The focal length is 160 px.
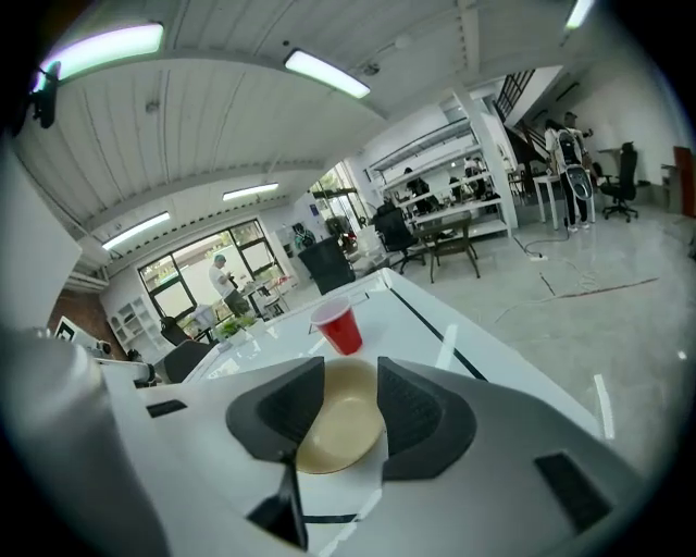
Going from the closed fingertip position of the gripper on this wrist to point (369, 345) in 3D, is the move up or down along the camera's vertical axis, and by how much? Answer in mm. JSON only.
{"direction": "down", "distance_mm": 53}

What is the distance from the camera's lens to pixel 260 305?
3106 mm

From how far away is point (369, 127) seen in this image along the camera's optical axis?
8.782 feet

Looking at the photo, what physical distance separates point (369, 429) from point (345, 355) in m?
0.13

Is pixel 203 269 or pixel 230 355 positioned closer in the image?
pixel 230 355

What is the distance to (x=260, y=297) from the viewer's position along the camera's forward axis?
3.19 metres

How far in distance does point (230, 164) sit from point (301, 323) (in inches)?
126.02

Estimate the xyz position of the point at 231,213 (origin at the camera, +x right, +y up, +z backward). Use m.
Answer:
(-3.073, 1.716, -3.626)

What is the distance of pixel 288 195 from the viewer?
4.66 meters

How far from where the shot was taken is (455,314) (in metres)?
0.22

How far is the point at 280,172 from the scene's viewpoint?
2.96m

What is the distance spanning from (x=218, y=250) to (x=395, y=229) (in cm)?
430.4

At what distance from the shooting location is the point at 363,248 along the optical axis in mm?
2533

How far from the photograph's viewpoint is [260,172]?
8.501 ft

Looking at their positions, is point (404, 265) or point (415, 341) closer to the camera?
point (415, 341)

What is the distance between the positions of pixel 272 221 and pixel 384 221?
3369 millimetres

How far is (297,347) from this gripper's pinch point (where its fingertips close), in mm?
271

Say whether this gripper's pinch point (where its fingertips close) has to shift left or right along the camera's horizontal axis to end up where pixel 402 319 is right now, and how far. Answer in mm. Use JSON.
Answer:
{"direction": "right", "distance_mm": 102}

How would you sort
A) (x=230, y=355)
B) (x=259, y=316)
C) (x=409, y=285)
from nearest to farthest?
1. (x=409, y=285)
2. (x=230, y=355)
3. (x=259, y=316)

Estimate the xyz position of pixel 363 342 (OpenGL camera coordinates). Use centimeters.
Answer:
(2.6, -10.5, -26.2)

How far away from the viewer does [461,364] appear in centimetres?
14.7

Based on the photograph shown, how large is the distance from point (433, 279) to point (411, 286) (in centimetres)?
184.3

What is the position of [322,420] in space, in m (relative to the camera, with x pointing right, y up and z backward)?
(-0.030, -0.165, -0.156)

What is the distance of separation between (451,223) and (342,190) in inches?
195.24

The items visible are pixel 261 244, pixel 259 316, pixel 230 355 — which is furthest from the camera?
pixel 261 244

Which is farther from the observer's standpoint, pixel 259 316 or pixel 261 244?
pixel 261 244

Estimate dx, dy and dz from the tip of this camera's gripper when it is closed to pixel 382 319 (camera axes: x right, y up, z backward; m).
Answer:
(0.071, -0.023, -0.194)
